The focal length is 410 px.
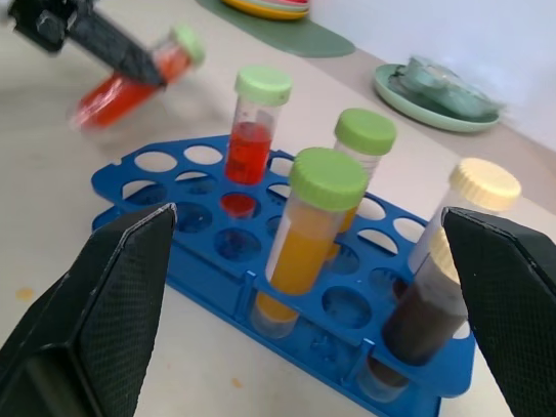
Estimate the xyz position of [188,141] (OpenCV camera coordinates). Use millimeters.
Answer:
(-67, -50, 302)

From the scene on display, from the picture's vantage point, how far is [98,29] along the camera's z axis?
0.27m

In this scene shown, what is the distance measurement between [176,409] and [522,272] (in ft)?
0.61

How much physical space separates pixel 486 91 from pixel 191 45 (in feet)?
1.74

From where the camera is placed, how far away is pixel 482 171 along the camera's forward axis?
21.7 cm

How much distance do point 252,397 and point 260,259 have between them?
7.3 cm

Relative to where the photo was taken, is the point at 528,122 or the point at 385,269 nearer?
the point at 385,269

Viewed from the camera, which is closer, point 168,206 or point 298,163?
point 168,206

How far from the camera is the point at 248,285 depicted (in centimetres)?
22.3

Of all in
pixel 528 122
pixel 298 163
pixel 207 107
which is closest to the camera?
pixel 298 163

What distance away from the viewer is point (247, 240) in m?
0.25

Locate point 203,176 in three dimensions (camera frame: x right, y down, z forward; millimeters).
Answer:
(-52, -23, 284)

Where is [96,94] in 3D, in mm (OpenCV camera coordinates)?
(-138, -87, 302)

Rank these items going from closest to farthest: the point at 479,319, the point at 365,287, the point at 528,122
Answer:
the point at 479,319 → the point at 365,287 → the point at 528,122

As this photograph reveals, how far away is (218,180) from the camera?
0.28m

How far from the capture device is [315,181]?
0.17 m

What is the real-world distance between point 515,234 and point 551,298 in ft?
0.05

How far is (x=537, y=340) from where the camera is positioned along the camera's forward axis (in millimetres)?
68

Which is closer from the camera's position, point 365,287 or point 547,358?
point 547,358

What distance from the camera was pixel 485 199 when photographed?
20.5cm

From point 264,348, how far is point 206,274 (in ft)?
0.19

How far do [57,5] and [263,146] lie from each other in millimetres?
166

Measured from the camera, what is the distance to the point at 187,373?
0.22 metres
